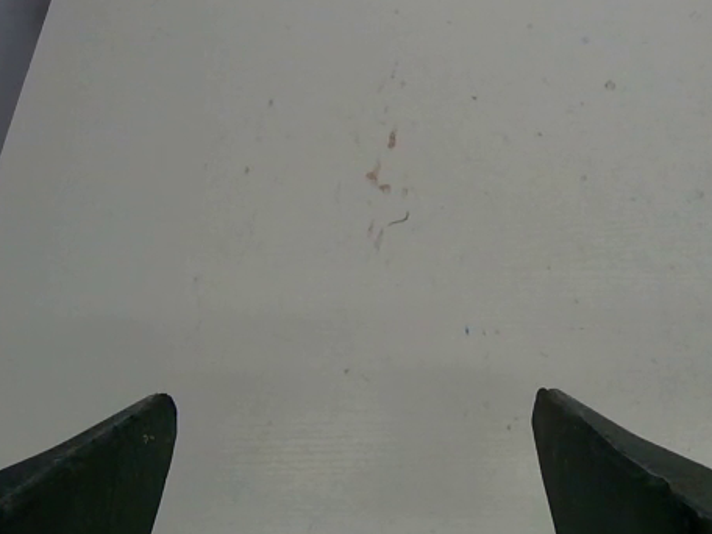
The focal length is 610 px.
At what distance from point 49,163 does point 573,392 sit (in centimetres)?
41.5

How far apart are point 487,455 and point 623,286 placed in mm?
135

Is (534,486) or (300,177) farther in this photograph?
(300,177)

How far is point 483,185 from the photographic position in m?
0.414

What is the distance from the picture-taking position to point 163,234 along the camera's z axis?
0.435m

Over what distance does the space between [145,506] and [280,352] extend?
0.831ft

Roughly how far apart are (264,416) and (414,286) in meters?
0.123

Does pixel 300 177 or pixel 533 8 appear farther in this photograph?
pixel 533 8

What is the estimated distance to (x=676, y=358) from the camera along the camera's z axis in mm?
342

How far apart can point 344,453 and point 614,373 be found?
0.164m

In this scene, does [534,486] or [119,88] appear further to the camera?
[119,88]

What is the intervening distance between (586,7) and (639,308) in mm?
254

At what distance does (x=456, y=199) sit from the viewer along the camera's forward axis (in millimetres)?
412

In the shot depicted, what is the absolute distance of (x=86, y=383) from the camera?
393 millimetres

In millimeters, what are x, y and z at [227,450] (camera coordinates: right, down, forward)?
(-76, 109, 360)

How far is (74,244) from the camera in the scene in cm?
44.3

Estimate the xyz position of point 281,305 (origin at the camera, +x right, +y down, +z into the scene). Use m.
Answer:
(-0.048, 0.025, 0.397)

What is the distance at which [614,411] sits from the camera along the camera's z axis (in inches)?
13.18

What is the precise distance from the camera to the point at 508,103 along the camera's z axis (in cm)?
44.1

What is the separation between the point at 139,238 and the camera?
437 millimetres

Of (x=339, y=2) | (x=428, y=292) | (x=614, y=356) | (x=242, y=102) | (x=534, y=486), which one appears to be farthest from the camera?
(x=339, y=2)

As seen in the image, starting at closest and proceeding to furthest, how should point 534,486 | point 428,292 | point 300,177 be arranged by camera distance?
point 534,486 → point 428,292 → point 300,177

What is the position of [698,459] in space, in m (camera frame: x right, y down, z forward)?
(0.188, 0.105, 0.316)
